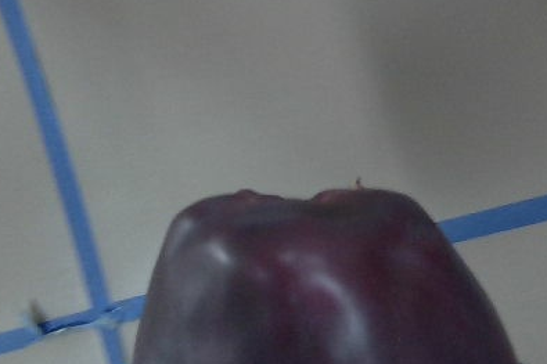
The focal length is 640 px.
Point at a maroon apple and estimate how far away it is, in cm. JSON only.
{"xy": [324, 348], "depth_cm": 12.7}
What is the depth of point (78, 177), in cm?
27.8
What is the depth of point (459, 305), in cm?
14.0
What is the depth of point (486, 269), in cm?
25.0
